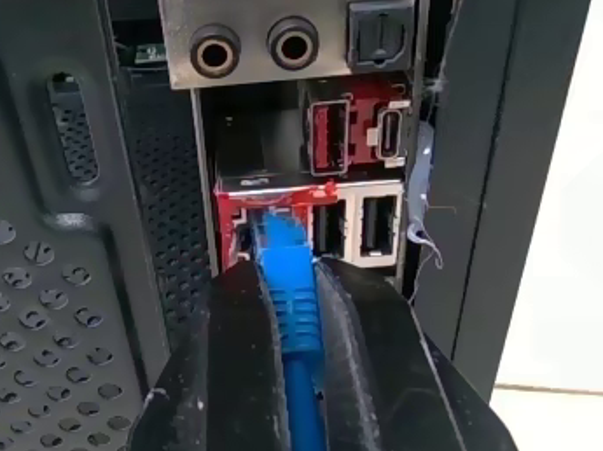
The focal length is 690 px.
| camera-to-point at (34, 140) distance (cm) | 10.9 |
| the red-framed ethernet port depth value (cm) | 12.2 |
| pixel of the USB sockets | (362, 226) |
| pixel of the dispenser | Dispenser not found. |
